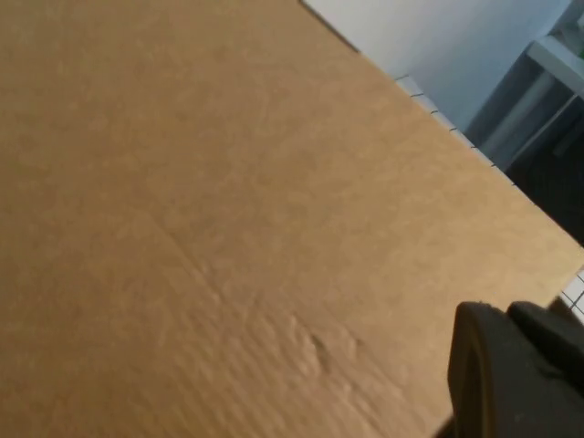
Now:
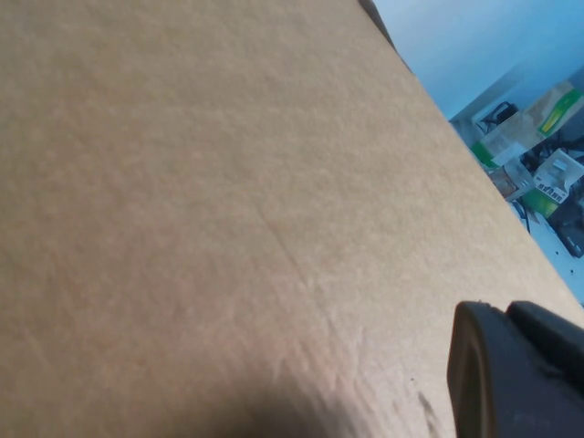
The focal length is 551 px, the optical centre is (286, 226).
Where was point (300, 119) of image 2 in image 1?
[216, 135]
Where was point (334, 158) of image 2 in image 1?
[251, 160]
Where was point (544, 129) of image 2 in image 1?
out of view
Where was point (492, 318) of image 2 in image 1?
on the gripper
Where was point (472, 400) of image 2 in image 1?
on the gripper
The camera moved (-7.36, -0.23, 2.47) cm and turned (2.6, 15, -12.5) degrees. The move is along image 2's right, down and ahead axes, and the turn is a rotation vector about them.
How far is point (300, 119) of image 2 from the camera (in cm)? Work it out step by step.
Match in image 1: (216, 135)
Lens distortion: small
Without the rotation = (216, 135) rotated by (-2.6, -15, 12.5) degrees = (84, 125)
Parallax in x = 84 - 300 = -216 px
Pixels from centre = 84 - 286 = -202 px
Depth = (focal length · move right - pixels from centre · move ahead) / parallax = (551 · (-7.36) - (-202) · 2.47) / (-216) = (-4055.36 - (-498.94)) / (-216) = -3556.42 / (-216) = 16.5 cm
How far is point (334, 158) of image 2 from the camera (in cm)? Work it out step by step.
Match in image 1: (251, 160)
Lens distortion: small
Without the rotation = (251, 160) rotated by (-2.6, -15, 12.5) degrees = (115, 160)
Parallax in x = 115 - 334 = -219 px
Pixels from centre = 115 - 286 = -171 px
Depth = (focal length · move right - pixels from centre · move ahead) / parallax = (551 · (-7.36) - (-171) · 2.47) / (-219) = (-4055.36 - (-422.37)) / (-219) = -3632.99 / (-219) = 16.6 cm
